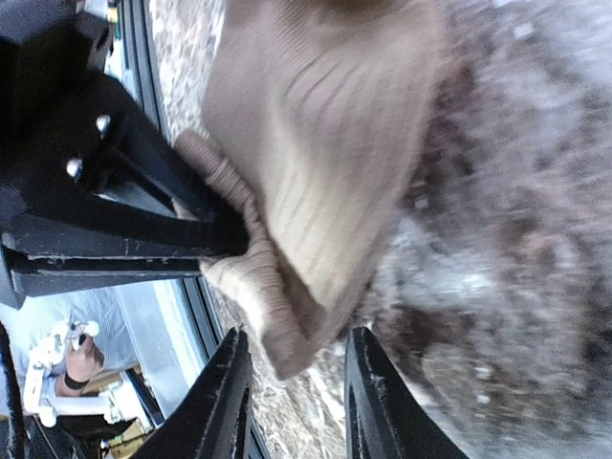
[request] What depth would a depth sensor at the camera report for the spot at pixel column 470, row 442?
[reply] About 7.1 cm
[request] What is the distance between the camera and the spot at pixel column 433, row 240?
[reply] About 7.2 cm
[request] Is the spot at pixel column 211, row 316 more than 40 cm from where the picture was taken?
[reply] Nope
